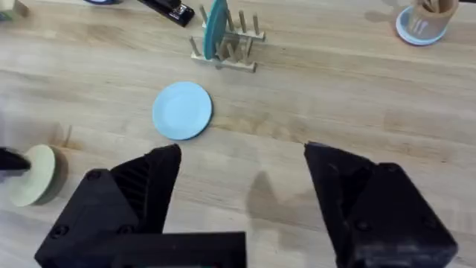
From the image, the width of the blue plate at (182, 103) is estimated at 11 cm.
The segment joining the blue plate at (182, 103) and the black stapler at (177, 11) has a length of 20 cm.
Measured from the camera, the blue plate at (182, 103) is 52 cm away.
